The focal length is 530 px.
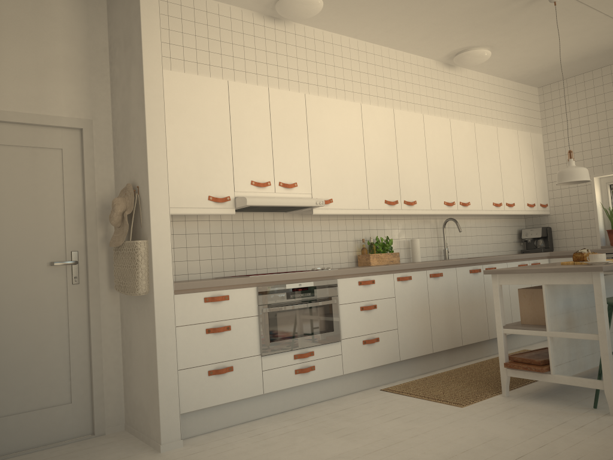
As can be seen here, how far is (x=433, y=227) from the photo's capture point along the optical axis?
5.48 m

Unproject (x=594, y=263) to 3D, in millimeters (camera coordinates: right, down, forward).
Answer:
(1793, 235, 3309)

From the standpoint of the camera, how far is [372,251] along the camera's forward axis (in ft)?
15.4

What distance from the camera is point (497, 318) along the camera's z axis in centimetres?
364

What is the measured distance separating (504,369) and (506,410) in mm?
362

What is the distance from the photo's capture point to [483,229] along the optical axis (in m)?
6.00

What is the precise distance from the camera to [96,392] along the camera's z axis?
11.0 ft

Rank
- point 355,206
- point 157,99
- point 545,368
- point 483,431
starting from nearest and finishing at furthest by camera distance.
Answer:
point 483,431, point 157,99, point 545,368, point 355,206

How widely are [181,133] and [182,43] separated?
63 centimetres

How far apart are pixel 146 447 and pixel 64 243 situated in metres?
1.35

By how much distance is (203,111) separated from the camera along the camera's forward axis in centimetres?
363

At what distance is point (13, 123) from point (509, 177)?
4764 millimetres

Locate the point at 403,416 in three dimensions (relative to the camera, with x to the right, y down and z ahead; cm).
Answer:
(61, 119, 333)

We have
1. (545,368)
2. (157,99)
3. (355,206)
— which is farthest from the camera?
(355,206)

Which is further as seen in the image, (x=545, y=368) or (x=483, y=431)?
(x=545, y=368)

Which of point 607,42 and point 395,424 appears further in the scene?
point 607,42

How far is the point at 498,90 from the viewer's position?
5.86 meters

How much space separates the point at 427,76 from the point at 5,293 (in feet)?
13.2

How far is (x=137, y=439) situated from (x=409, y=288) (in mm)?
2325

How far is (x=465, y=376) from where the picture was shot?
13.9ft

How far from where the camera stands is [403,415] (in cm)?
335

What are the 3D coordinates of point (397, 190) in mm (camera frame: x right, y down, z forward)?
(813, -320, 4725)

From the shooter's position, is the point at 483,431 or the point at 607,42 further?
the point at 607,42
